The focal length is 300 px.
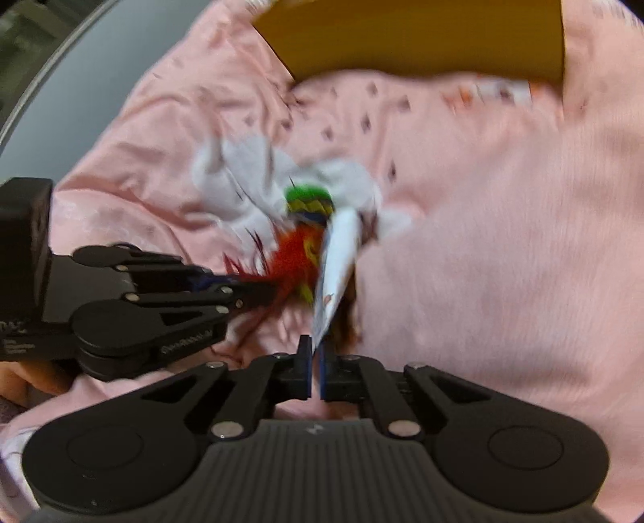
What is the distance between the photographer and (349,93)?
0.247m

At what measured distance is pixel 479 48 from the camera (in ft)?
0.565

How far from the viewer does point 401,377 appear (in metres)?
0.087

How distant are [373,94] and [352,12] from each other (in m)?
0.082

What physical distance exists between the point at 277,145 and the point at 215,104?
0.090 metres

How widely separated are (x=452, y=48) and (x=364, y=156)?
0.133m

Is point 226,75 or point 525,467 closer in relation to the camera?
point 525,467

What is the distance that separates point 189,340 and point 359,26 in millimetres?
278

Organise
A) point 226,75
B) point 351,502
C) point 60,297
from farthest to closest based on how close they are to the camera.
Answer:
point 226,75, point 60,297, point 351,502

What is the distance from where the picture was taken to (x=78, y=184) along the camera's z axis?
0.237 m

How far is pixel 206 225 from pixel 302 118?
0.477 feet

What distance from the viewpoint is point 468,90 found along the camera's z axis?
194 millimetres

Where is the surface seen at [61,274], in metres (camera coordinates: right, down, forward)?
(-0.154, 0.002, 0.133)

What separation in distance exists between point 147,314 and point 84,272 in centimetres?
6.7

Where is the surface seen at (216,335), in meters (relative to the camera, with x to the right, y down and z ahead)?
(-0.055, 0.036, 0.157)

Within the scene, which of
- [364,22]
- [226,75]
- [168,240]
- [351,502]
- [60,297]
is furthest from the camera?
[226,75]

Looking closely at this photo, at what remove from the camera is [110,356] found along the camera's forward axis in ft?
0.345

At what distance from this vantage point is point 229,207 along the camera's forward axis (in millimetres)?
283

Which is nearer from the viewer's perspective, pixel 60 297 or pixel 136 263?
pixel 60 297

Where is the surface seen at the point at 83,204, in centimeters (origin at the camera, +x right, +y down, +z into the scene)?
(-23.7, -6.7, 23.3)

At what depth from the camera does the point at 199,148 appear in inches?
10.51

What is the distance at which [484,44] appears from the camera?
0.542ft
